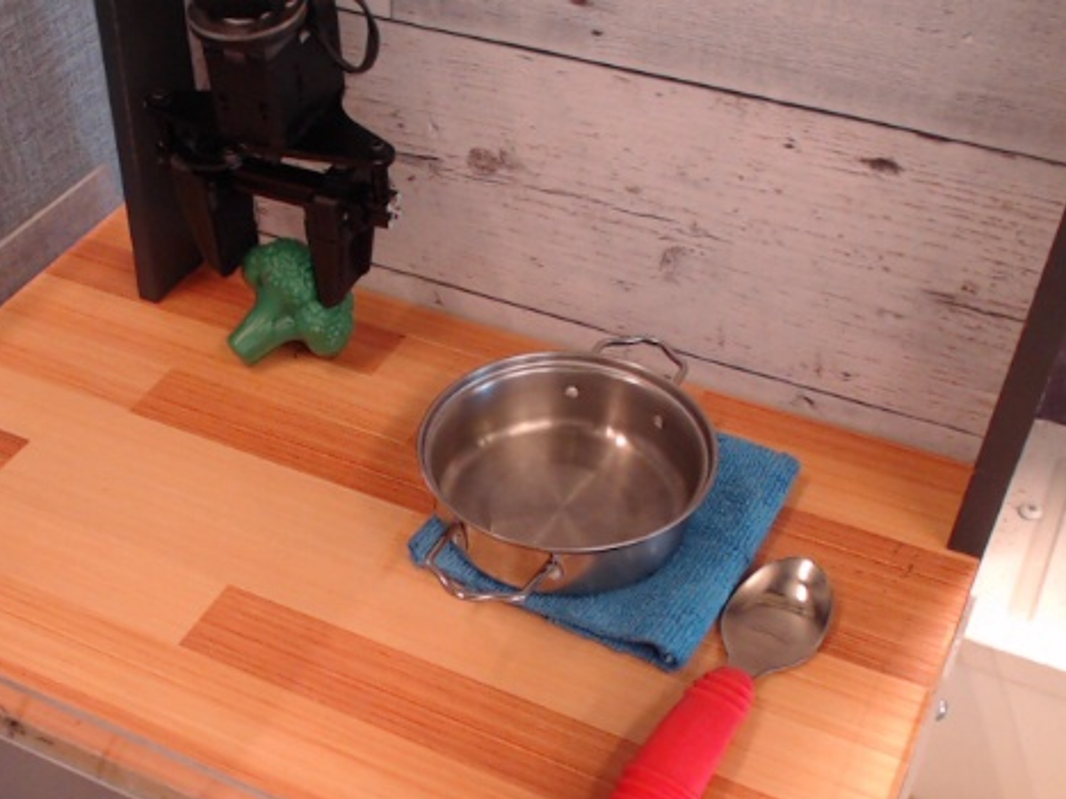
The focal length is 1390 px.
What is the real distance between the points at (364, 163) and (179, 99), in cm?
8.5
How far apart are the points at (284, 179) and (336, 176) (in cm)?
2.5
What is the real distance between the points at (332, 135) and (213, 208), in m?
0.062
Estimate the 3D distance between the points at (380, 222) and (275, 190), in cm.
4.4
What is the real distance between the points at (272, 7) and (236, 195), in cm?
9.6
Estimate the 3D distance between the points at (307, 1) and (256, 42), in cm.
3.0
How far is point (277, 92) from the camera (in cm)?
47.1
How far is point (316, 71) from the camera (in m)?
0.488
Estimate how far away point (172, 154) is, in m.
0.513
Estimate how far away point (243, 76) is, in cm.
46.9
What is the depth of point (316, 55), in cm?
48.5
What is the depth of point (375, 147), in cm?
48.2
